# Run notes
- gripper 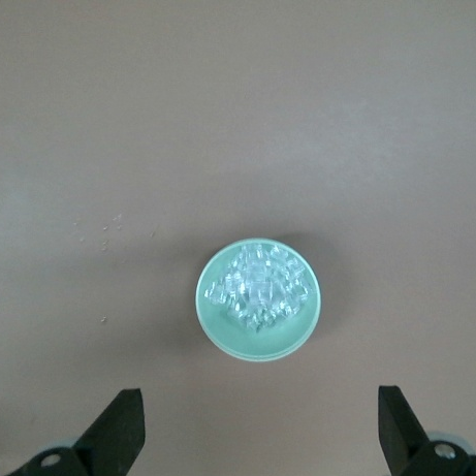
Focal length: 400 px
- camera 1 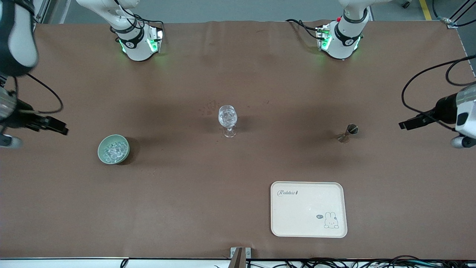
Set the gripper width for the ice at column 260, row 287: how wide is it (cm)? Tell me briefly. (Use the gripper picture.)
It measures about 9.6 centimeters.
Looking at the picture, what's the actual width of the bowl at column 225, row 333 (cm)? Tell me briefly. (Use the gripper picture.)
Approximately 13.7 centimeters.
